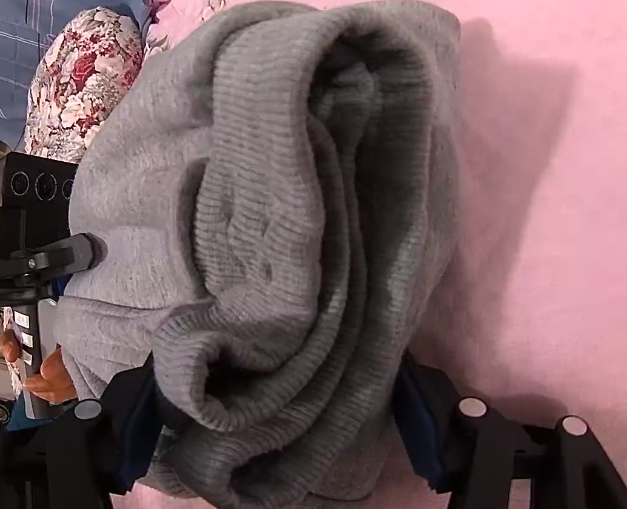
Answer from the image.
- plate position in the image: Plate not visible.
- pixel of the floral pillow: 74,81
- blue checked pillow in frame: Yep.
- Euclidean distance the spot at pixel 541,136 to the spot at pixel 462,386: 8.1 cm.
- closer to viewer the spot at pixel 297,117 vs the spot at pixel 443,377: The spot at pixel 297,117.
